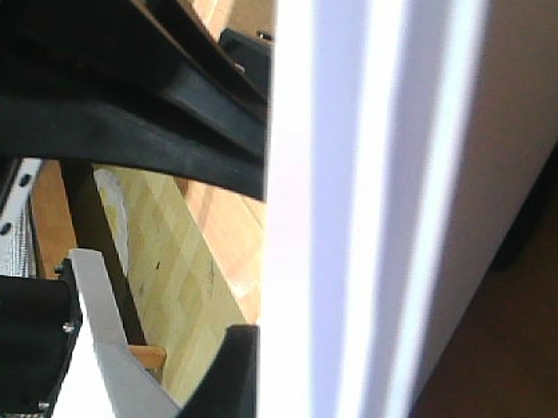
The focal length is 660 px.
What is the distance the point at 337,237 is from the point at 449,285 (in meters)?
0.120

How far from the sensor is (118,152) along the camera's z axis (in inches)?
5.70

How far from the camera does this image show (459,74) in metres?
0.056

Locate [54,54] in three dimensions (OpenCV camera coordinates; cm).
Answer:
(-4.8, -3.3, 14.1)

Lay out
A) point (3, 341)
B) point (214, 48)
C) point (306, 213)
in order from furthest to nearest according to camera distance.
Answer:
point (3, 341) → point (214, 48) → point (306, 213)

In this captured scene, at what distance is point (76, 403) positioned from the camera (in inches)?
17.47

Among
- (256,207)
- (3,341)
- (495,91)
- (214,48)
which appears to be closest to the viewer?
(495,91)

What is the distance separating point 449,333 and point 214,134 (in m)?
0.100

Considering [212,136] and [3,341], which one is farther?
[3,341]

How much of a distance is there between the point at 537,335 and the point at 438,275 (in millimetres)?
38

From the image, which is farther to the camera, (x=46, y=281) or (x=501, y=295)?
(x=46, y=281)

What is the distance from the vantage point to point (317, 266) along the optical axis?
0.203 feet

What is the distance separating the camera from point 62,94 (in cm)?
14.0

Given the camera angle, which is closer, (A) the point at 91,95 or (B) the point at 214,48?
(A) the point at 91,95

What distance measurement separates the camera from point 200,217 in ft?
1.215

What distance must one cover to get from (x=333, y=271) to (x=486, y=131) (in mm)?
85

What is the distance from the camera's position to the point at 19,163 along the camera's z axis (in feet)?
0.575

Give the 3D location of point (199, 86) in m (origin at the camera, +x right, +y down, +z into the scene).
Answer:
(-0.017, -0.027, 0.141)

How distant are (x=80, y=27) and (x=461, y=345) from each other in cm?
13.5

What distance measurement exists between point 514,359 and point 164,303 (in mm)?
2038

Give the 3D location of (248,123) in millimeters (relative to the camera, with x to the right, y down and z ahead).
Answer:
(-6, -19, 142)

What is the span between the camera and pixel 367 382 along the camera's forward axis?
5.9cm

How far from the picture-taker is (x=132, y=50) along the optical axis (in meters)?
0.136
